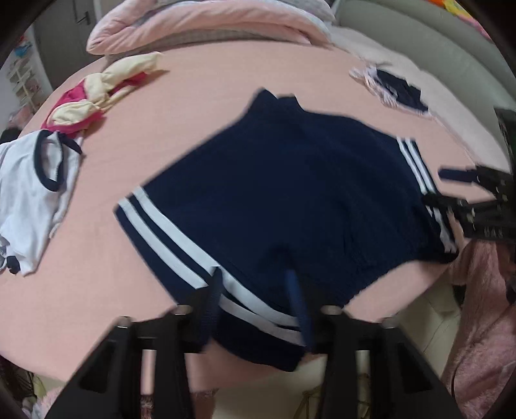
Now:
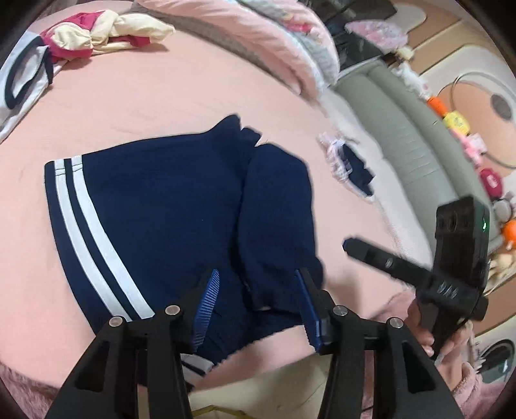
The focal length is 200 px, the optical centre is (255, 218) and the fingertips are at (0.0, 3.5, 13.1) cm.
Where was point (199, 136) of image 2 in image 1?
[241, 122]
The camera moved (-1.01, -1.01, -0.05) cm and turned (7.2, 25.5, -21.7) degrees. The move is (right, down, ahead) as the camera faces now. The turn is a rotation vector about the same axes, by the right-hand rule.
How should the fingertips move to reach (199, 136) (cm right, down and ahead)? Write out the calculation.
Match in image 1: (241, 122)
Lens distortion: too large to triangulate
Depth by eye ≈ 22.7 cm
Right of the camera ≈ -7.1 cm
Down from the camera ≈ -10.3 cm
Offset = (right, down, depth) - fingertips = (-7.1, -10.3, 22.7) - (0.0, 3.5, 13.1) = (-7.1, -13.8, 9.6) cm
If I closed now, would that point be between the fingertips? no
